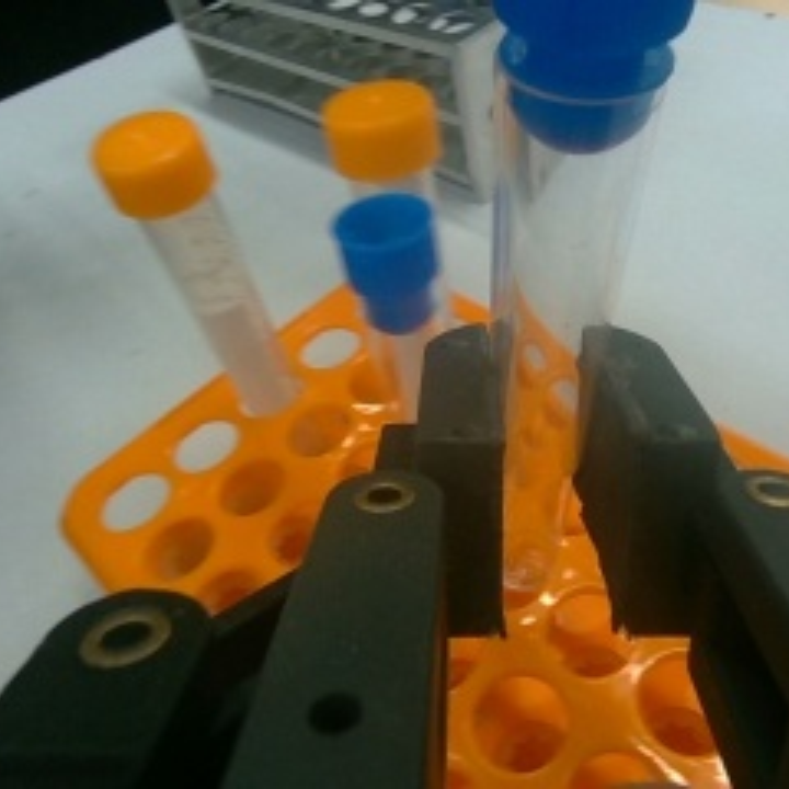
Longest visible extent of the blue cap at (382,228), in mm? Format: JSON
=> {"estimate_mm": 23}
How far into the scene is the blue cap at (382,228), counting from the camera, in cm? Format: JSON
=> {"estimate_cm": 11.2}
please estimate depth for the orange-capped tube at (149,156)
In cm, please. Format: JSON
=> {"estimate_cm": 13.2}
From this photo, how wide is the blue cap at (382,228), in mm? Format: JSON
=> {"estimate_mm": 14}
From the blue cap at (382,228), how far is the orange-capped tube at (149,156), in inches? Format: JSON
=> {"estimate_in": 2.1}
